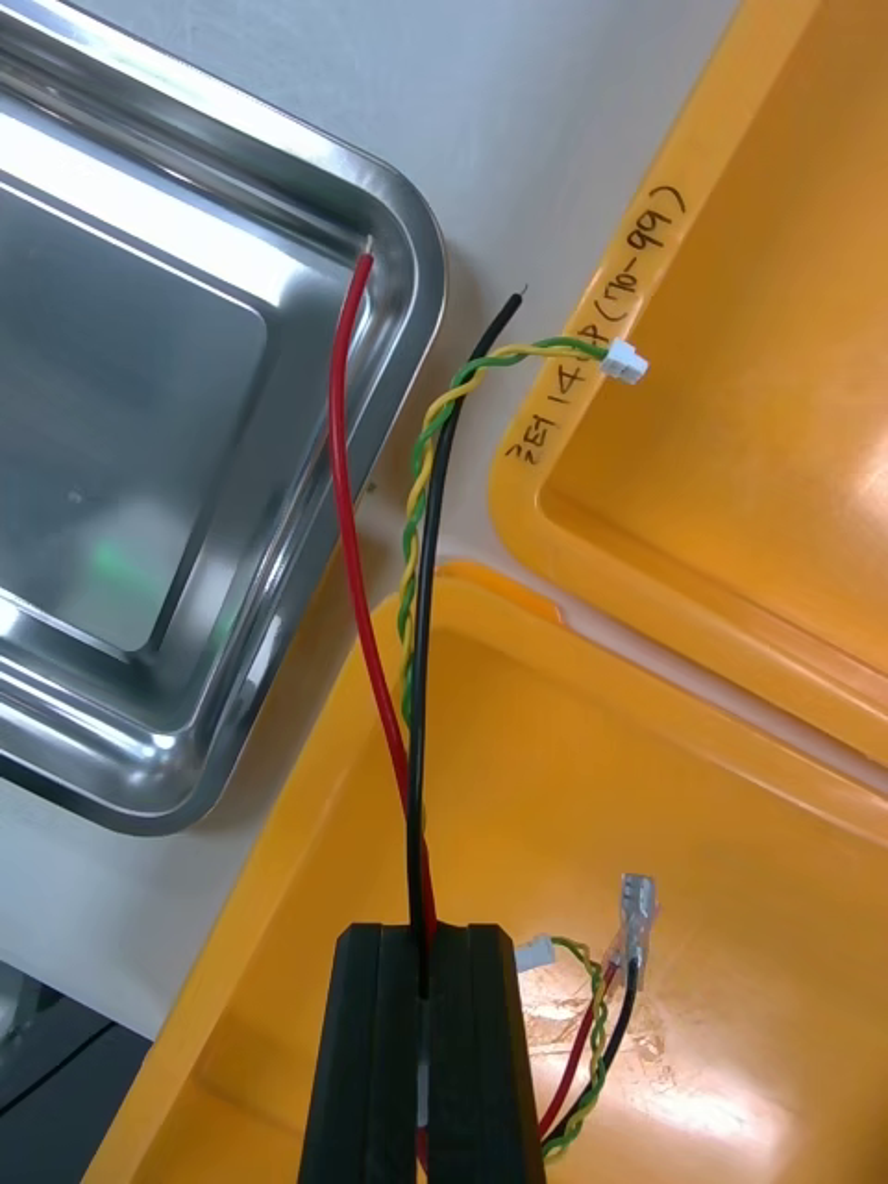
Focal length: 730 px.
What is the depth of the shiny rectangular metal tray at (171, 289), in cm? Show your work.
Physical span ≈ 23.6 cm
Edge pixels: (221, 790), (222, 84)
Span in pixels = √((222 − 221)² + (790 − 84)²) = 706 px
Depth = focal length × physical span ÷ span in pixels = 730 × 23.6 ÷ 706 = 24.4 cm
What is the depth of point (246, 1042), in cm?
33.3
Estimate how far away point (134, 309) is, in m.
0.266
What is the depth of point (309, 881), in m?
0.311
